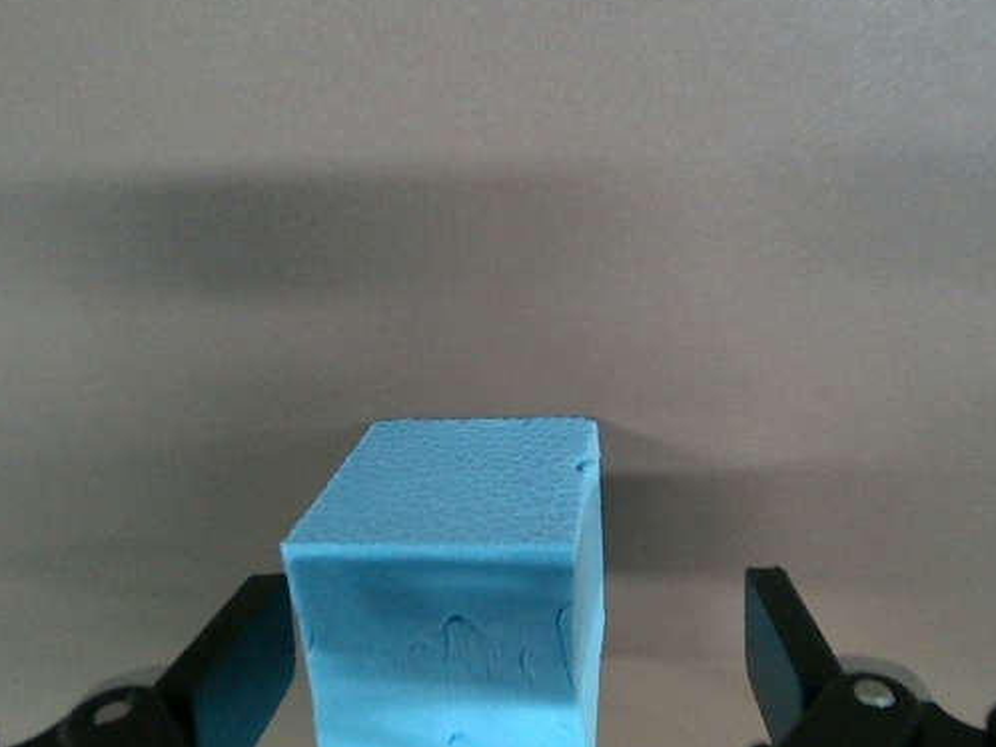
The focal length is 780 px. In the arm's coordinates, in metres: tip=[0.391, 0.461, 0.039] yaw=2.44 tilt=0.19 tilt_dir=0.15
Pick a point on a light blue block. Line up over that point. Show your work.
Light blue block: pixel (452, 606)
Going straight down, the gripper lands at: (521, 590)
Error right in the image ≈ -0.006 m
Error up in the image ≈ 0.018 m (as if seen from straight overhead; perspective puts the point's pixel below the landing spot)
Image right, in the arm's axes = (cos(yaw), sin(yaw)) = (cos(2.44), sin(2.44)) = (-0.764, 0.645)
Image up, in the arm's axes = (-sin(yaw), cos(yaw)) = (-0.645, -0.764)
Move = error right × image right + error up × image up = -0.006 × (-0.764, 0.645) + 0.018 × (-0.645, -0.764) = (-0.007, -0.018) m
Goal = tip + move = (0.391, 0.461) + (-0.007, -0.018) = (0.384, 0.443) m
Distance to move = √((-0.007)² + (-0.018)²) = 0.019 m
Lined up before moving (within 0.02 m)? 0.019 < 0.02, so yes
